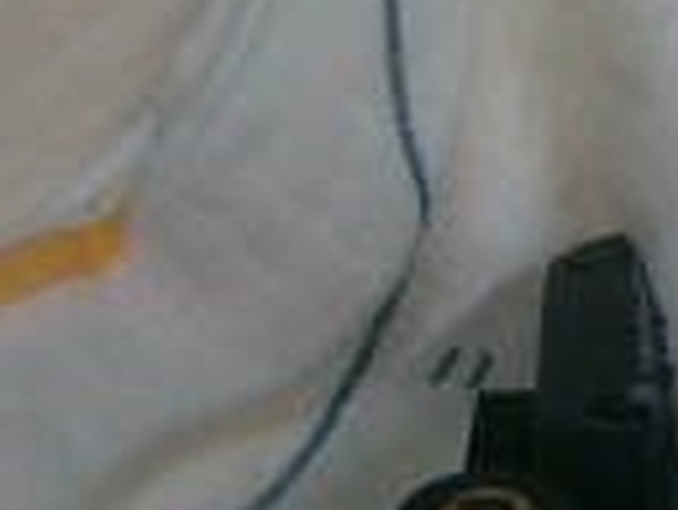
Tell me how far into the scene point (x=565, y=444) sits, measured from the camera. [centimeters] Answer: about 7.0 centimeters
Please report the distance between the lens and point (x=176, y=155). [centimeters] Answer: about 9.2 centimeters
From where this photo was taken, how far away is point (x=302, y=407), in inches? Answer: about 3.4 inches
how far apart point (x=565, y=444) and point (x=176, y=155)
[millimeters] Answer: about 39 millimeters
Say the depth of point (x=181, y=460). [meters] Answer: about 0.088 meters
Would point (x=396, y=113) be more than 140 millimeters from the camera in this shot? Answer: no
